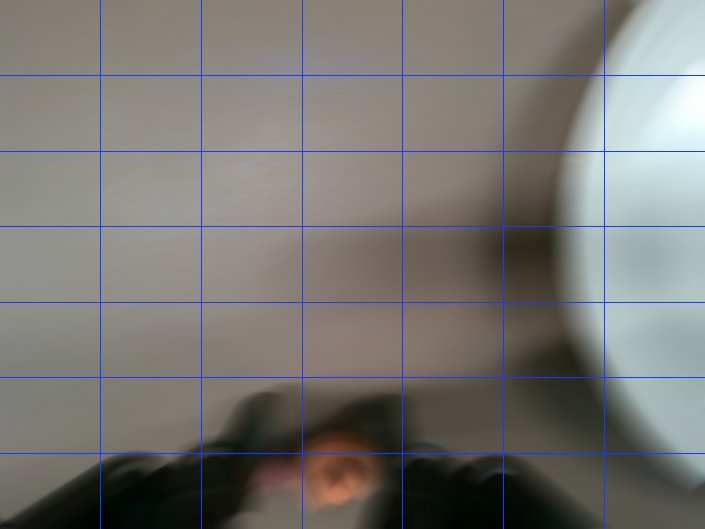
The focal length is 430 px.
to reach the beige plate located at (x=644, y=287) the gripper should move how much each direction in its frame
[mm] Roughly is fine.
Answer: Right 109 millimetres; up 55 millimetres; back 15 millimetres.
